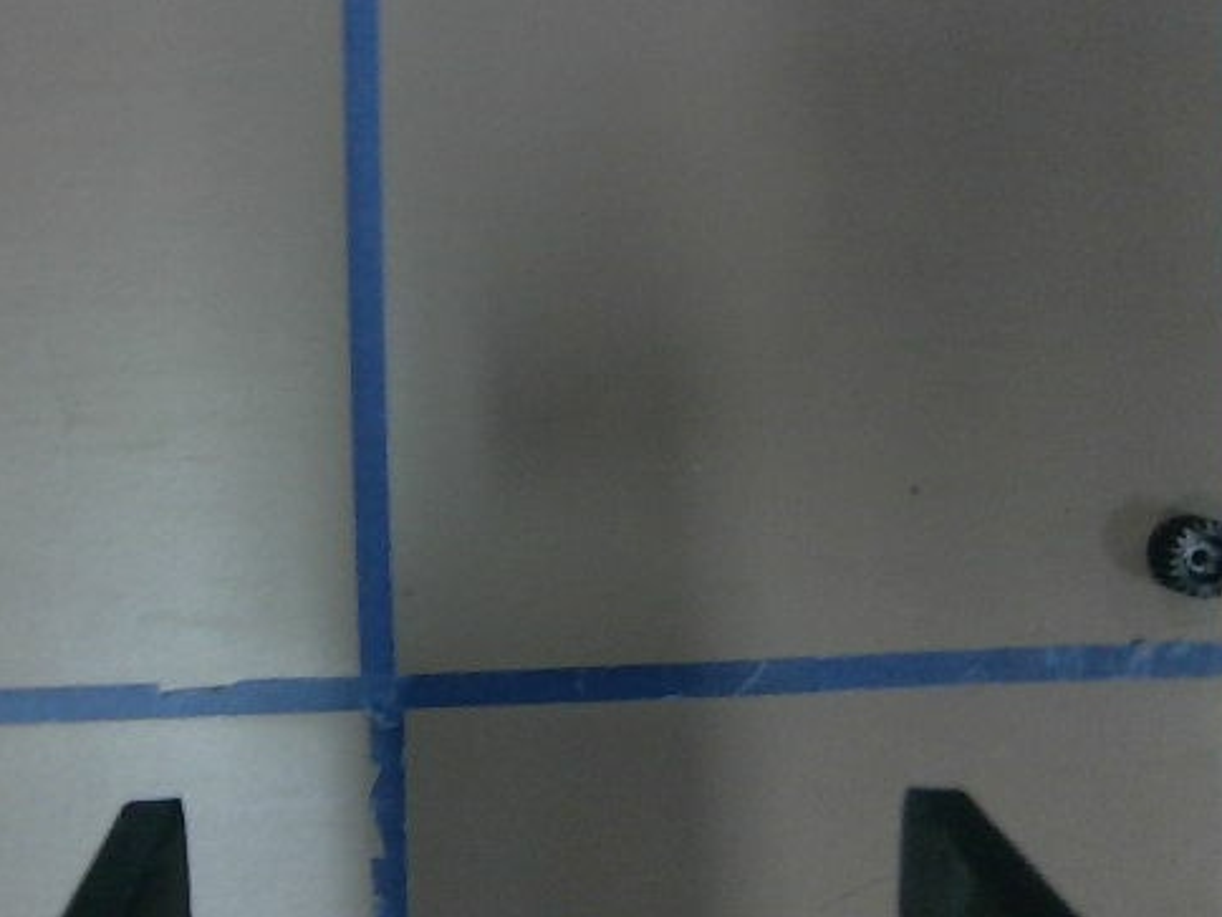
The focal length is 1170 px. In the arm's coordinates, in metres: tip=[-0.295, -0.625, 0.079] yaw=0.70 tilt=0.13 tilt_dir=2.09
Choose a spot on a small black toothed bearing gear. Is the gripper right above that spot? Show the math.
Small black toothed bearing gear: pixel (1192, 551)
Spot straight below the gripper: (484, 622)
Error right in the image ≈ 0.188 m
Error up in the image ≈ 0.015 m
Image right, in the arm's axes = (cos(yaw), sin(yaw)) = (cos(0.70), sin(0.70)) = (0.765, 0.644)
Image up, in the arm's axes = (-sin(yaw), cos(yaw)) = (-0.644, 0.765)
Move = error right * image right + error up * image up = 0.188 * (0.765, 0.644) + 0.015 * (-0.644, 0.765) = (0.134, 0.133) m
New position = tip + move = (-0.295, -0.625) + (0.134, 0.133) = (-0.161, -0.492) m
Distance to move = sqrt(0.134^2 + 0.133^2) = 0.189 m
Lined up (within 0.02 m)? 0.189 >= 0.02, so no
